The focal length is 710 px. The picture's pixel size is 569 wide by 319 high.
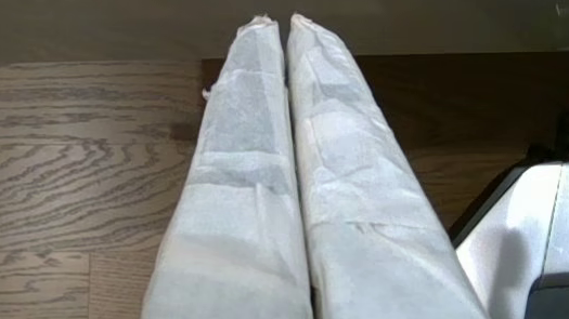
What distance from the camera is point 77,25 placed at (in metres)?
0.398

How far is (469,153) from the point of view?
2.791 feet

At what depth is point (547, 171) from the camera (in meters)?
0.625

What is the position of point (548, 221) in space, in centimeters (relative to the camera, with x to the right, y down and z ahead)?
(22.0, 5.0, 62.0)

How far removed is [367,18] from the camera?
0.393 metres

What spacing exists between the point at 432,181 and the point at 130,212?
1.193 feet

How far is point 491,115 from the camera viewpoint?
0.857m

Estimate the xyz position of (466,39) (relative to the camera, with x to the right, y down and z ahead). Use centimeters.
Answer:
(11.2, -7.5, 44.0)

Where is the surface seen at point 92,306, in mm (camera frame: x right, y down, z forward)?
(-232, 177, 855)

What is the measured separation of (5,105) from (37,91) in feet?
0.145

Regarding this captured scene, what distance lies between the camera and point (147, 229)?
863mm

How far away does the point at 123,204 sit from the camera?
2.843ft

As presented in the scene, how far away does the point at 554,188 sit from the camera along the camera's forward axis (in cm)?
62.3

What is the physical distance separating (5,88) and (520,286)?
2.103 ft

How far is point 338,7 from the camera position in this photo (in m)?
0.369
